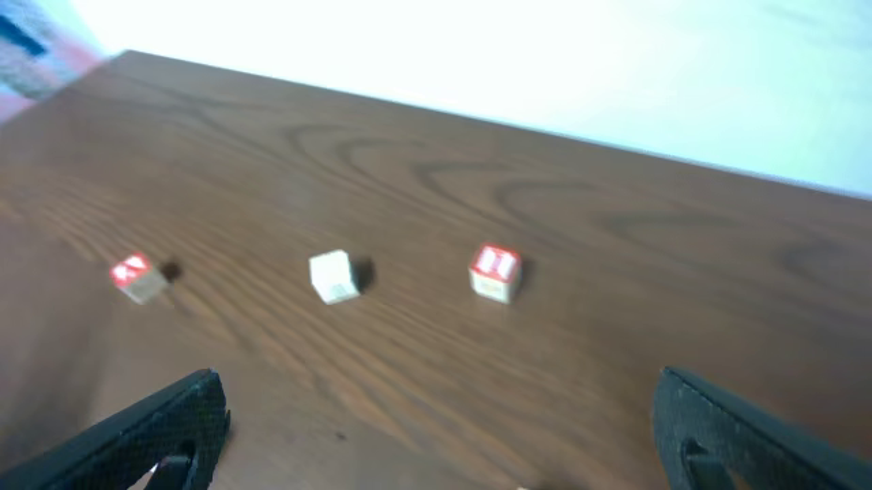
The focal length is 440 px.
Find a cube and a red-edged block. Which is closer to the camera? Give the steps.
Cube: pixel (495, 267), depth ≈ 34.2 cm
Red-edged block: pixel (138, 278), depth ≈ 39.8 cm
Depths: 34.2 < 39.8
Closer: cube
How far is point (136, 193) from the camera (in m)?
0.526
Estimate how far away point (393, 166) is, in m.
0.483
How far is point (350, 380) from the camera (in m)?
0.336
